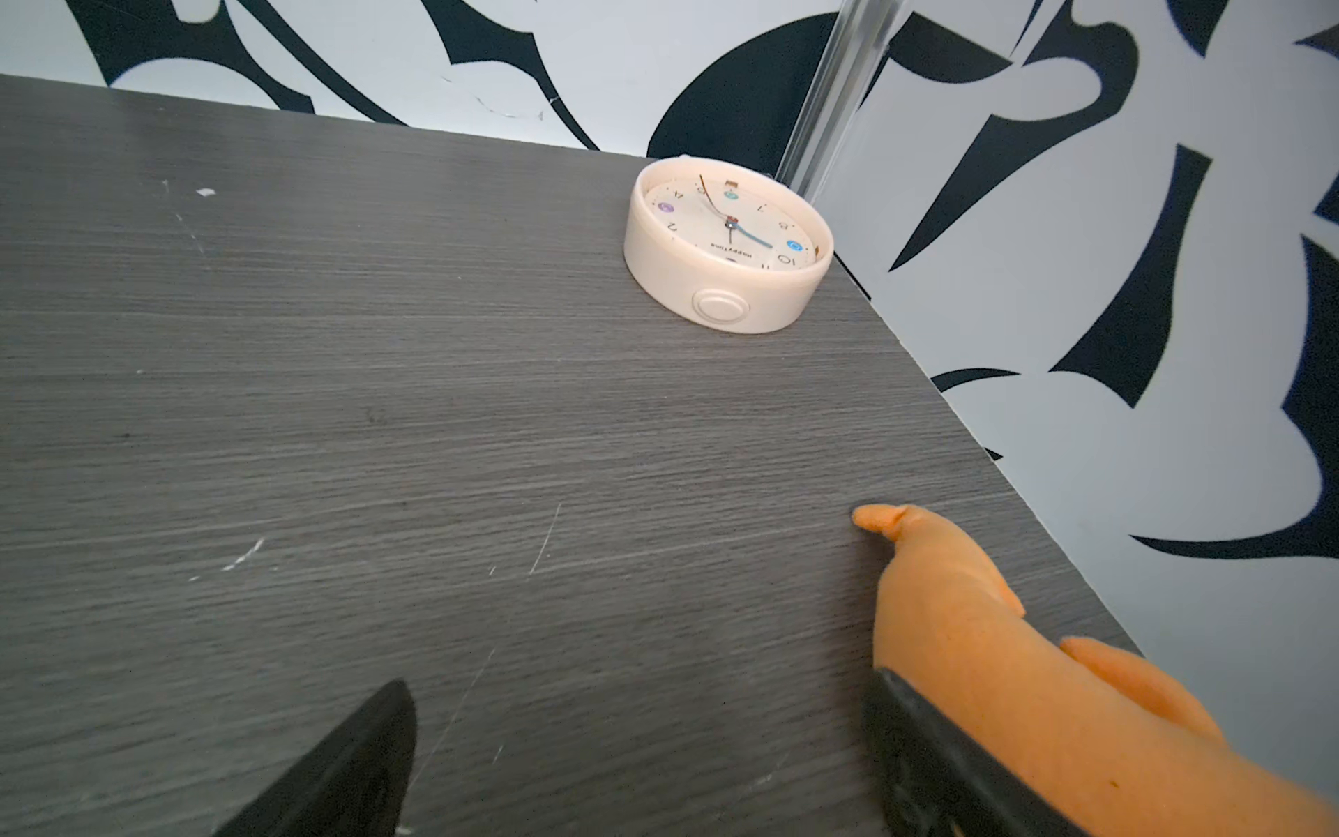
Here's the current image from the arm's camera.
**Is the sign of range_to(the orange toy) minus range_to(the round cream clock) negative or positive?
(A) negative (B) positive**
A

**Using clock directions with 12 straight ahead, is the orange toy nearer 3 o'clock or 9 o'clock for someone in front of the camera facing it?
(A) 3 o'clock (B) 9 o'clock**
B

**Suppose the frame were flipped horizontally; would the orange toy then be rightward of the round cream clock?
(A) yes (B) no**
B

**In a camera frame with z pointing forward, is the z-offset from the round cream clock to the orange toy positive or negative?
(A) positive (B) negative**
B

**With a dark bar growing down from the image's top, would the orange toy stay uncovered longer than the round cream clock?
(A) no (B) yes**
B

